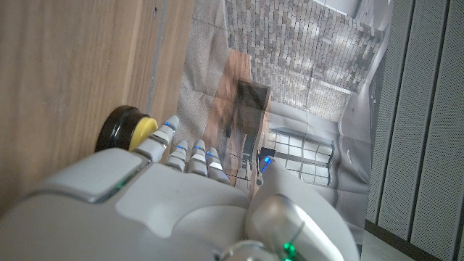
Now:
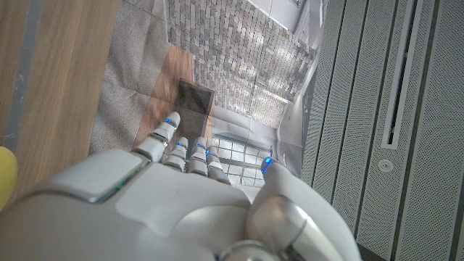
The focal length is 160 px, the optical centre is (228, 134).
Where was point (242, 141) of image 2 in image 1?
[300, 136]
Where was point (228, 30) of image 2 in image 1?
[281, 27]
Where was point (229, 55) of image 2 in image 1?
[283, 51]
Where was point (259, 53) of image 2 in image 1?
[315, 44]
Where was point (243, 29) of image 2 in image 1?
[296, 23]
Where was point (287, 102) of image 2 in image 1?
[349, 93]
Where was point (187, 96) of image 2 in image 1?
[245, 93]
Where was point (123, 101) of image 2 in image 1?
[194, 102]
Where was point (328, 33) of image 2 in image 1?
[395, 12]
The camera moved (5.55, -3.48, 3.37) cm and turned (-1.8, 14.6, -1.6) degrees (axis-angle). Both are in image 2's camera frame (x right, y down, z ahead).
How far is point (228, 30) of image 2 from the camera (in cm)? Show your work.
Same point in image 1: (281, 27)
Lens distortion: small, but non-square pixels can throw off triangulation
Estimated depth ≈ 59.0 cm
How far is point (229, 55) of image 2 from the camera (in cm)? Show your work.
Same point in image 1: (283, 51)
Lens distortion: small, but non-square pixels can throw off triangulation
Estimated depth ≈ 59.5 cm
